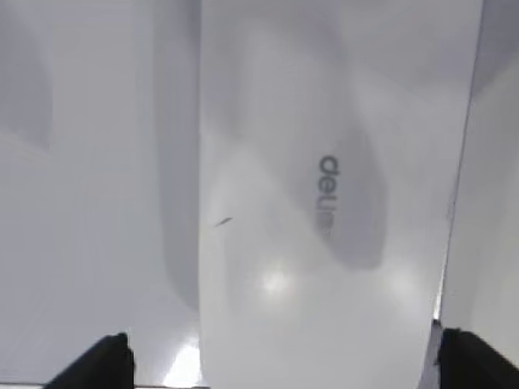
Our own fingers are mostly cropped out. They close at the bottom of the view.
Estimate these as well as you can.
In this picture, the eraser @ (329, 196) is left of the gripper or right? right
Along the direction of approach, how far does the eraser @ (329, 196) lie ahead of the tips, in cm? around 4.1 cm
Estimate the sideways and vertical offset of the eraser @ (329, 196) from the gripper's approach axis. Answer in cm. right by 1.2 cm and up by 2.3 cm
